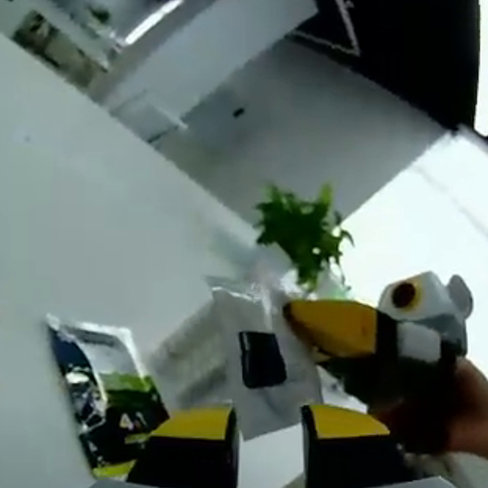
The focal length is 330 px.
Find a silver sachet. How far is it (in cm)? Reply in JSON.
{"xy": [255, 365], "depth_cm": 12.4}
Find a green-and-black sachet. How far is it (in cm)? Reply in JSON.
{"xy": [104, 396], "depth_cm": 26.3}
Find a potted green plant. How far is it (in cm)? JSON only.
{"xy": [301, 227], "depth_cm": 107.7}
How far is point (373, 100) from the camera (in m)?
2.676
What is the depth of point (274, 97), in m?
3.024
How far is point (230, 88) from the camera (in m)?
3.215
